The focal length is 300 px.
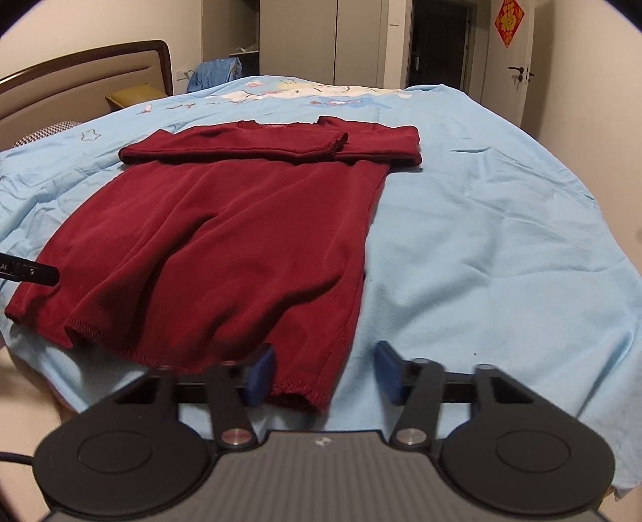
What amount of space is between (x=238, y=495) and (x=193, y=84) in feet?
10.783

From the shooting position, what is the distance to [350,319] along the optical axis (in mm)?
166

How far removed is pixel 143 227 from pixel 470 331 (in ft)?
0.874

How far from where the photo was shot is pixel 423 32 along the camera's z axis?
2.978m

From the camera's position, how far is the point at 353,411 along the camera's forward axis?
131 millimetres

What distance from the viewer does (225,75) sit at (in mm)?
2263

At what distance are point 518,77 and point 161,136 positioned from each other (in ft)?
7.938

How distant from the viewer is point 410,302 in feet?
0.603

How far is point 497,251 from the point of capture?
23.9 cm

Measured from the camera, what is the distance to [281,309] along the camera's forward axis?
0.544ft

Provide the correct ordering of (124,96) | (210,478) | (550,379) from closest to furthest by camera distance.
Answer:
1. (210,478)
2. (550,379)
3. (124,96)

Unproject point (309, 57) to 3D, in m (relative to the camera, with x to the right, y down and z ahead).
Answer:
(-0.155, -2.247, 2.444)

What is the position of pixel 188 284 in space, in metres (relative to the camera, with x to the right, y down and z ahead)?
(-0.086, 0.005, 0.175)

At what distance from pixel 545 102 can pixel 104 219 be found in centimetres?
291.0

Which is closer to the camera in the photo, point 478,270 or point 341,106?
point 478,270

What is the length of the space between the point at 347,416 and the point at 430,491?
0.094 m

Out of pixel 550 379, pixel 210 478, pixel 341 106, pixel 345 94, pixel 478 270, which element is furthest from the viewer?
pixel 345 94

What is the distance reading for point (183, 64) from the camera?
2.129 metres

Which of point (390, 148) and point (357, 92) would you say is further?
point (357, 92)

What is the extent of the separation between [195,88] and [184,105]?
184.2 centimetres

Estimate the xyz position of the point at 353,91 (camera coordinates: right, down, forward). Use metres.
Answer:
(0.138, -0.885, 1.222)

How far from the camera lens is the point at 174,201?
0.253 m

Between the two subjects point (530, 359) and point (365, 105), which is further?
point (365, 105)
